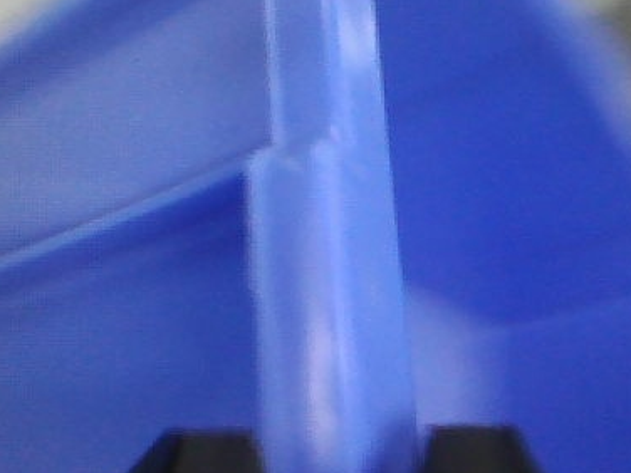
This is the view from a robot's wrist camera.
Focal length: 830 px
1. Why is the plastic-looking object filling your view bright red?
It isn't red; it's blue.
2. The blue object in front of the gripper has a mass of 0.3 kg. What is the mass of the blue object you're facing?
The blue object's mass is 0.3 kg.
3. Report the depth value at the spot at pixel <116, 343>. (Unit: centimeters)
Somewhere near 18.2 cm.
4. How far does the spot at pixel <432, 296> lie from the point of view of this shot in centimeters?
Somewhere near 45.9 cm.
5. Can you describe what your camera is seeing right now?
The view is a blurry close-up of a smooth blue object that looks like plastic, with a lighter raised strip running up the middle and flat panels on both sides. Two dark shapes poke in at the bottom edge, probably the tips of my gripper. Small pale patches of background show in the upper corners.
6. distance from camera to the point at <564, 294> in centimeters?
I'd estimate 46.5 cm.
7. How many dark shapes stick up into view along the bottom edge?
Two.
